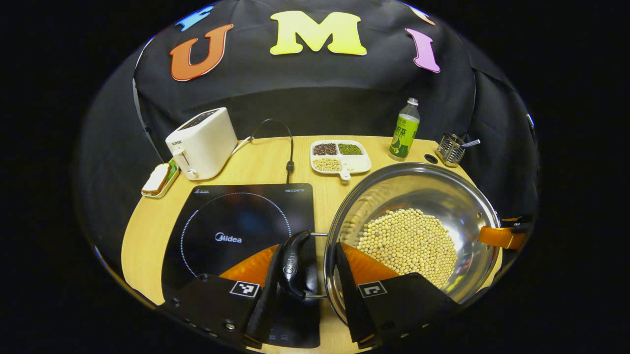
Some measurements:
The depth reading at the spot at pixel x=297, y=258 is 121 mm.
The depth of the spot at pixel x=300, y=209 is 246 mm.
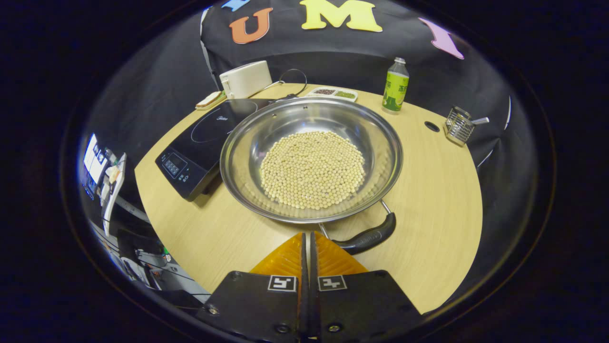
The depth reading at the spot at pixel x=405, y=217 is 190 mm.
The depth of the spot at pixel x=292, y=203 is 216 mm.
